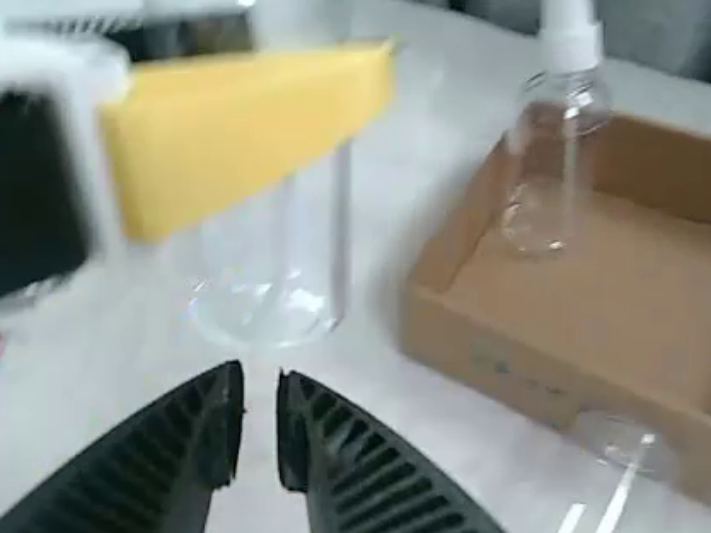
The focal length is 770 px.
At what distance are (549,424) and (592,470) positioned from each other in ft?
0.08

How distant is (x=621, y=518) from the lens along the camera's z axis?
317 millimetres

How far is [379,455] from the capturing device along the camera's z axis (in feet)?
0.36

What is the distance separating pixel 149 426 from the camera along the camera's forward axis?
11.1 centimetres

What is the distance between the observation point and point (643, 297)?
0.39m

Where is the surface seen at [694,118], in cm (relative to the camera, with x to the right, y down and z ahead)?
(20.2, -8.9, 48.0)

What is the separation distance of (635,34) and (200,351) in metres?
0.34

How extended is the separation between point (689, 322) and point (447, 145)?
0.17m

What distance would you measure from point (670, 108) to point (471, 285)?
0.623ft

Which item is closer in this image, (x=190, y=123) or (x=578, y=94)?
(x=190, y=123)

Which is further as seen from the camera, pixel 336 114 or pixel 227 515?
pixel 227 515

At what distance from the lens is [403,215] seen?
1.419 ft

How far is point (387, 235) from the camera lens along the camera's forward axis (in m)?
0.42

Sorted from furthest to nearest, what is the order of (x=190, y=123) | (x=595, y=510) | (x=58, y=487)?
(x=595, y=510) > (x=190, y=123) > (x=58, y=487)

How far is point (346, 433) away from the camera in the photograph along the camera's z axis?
0.12 m

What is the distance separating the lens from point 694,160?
1.284 ft

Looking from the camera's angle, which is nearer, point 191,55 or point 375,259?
point 191,55

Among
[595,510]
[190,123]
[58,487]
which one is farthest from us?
[595,510]

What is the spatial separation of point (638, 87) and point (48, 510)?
0.48m

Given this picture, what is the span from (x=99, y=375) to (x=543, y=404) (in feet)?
0.67

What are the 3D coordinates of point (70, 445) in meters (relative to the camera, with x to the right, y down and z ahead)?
(-0.129, 0.081, 0.342)

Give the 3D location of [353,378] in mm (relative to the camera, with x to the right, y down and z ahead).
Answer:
(-1, 53, 361)

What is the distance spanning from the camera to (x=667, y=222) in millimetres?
423
